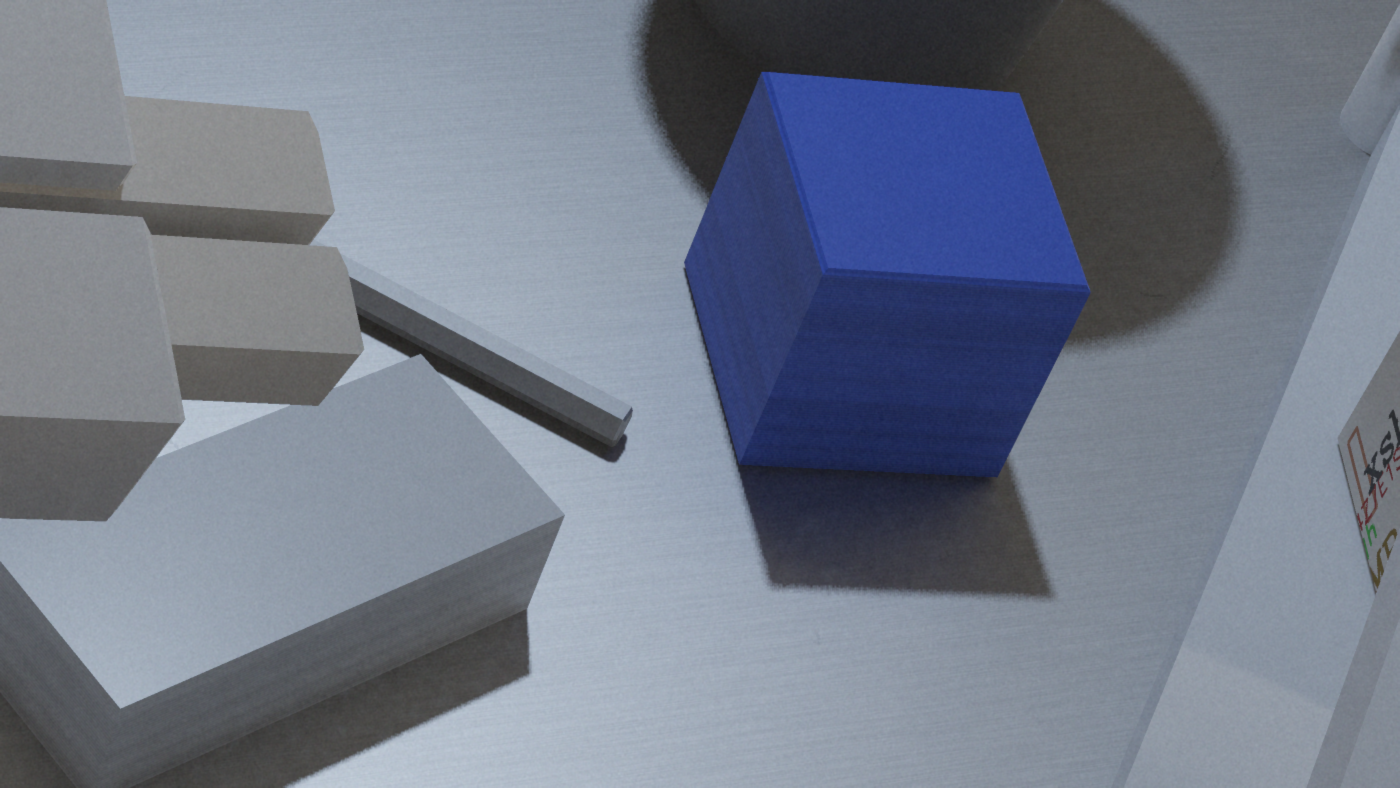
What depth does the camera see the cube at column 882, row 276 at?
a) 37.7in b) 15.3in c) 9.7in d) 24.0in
d
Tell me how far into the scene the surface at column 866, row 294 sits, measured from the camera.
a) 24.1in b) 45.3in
a
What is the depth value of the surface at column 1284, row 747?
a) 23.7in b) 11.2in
a
